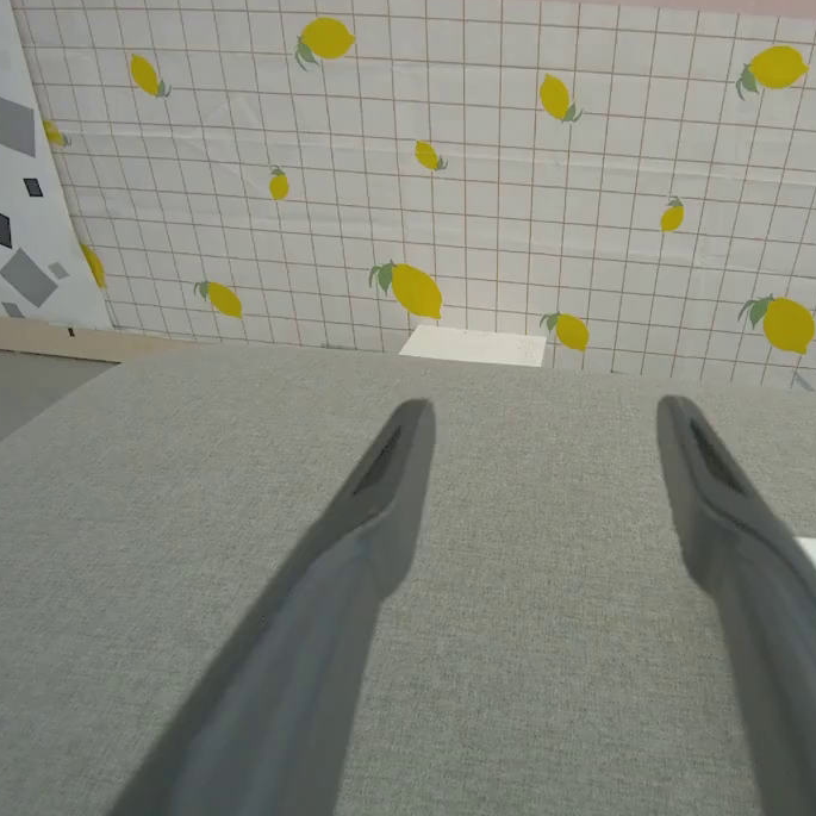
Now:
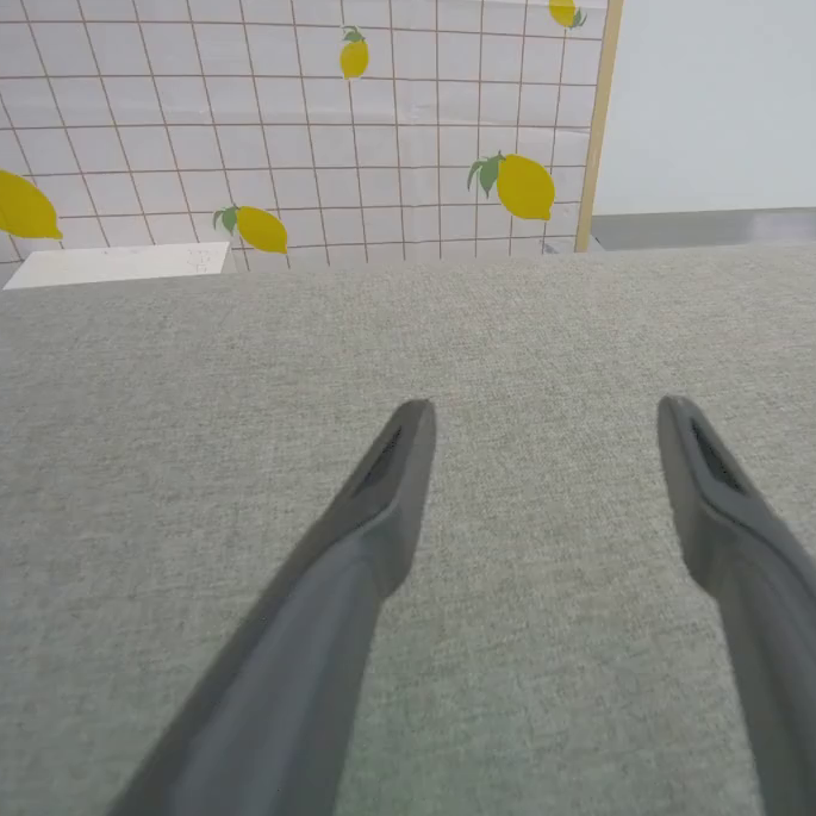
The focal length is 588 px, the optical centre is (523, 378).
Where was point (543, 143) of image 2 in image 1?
[811, 291]
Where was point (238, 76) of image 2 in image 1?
[587, 225]
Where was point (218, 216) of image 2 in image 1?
[545, 318]
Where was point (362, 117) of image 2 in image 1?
[667, 259]
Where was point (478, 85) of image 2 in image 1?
[764, 242]
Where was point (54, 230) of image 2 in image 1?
[436, 313]
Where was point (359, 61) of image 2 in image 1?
[675, 220]
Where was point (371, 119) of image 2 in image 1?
[673, 261]
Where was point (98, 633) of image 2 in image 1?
[646, 530]
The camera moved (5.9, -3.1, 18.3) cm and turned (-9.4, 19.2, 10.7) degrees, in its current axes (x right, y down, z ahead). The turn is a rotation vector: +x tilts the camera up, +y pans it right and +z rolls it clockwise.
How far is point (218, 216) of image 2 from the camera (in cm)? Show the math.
In image 1: (545, 318)
Lens distortion: small
Without the rotation = (545, 318) rotated by (9.4, -19.2, -10.7) degrees = (318, 228)
Parallax in x = 318 - 218 = 100 px
Pixels from centre = 318 - 523 = -205 px
Depth = (focal length * move right - pixels from centre * move ahead) / parallax = (588 * 5.9 - (-205) * 18.3) / 100 = (3469.2 - (-3751.5)) / 100 = 7220.7 / 100 = 72.2 cm
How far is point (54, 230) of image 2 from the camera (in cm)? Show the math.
In image 1: (436, 313)
Lens distortion: too large to triangulate
Estimated depth ≈ 66.9 cm
